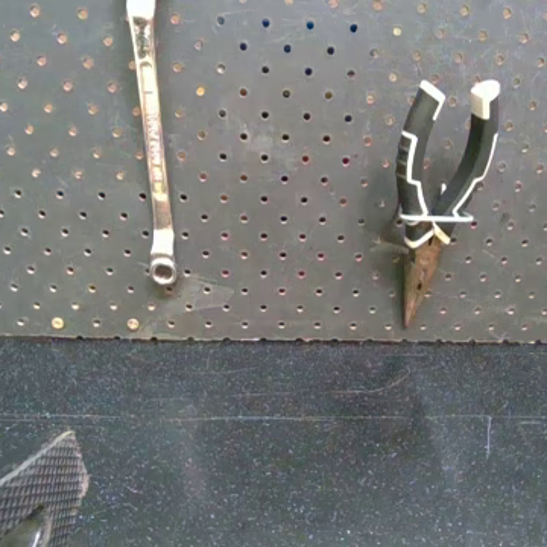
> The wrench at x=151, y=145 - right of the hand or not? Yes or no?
No
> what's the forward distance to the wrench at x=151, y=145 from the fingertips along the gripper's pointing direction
Approximately 0.224 m.
